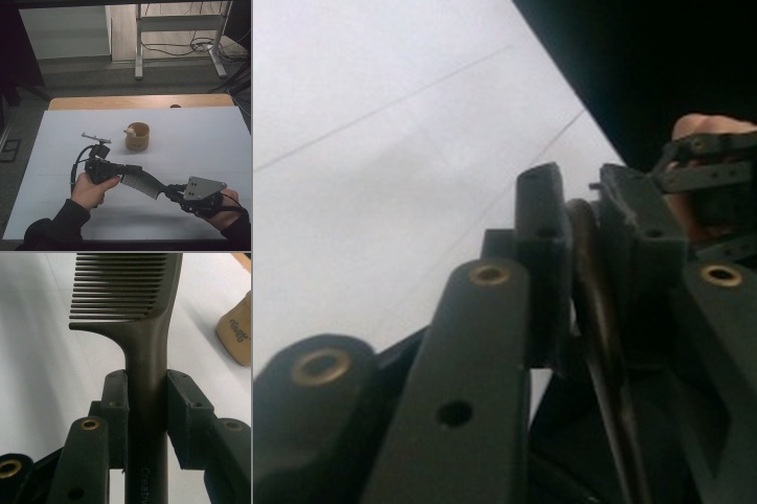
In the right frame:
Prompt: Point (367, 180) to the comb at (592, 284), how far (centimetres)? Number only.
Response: 21

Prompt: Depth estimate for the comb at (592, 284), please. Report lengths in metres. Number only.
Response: 0.09

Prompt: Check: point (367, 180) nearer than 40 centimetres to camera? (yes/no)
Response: Yes.

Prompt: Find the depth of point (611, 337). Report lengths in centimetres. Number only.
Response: 9

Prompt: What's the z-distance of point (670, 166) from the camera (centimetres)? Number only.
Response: 21

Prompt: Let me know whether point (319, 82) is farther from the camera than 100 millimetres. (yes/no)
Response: Yes.

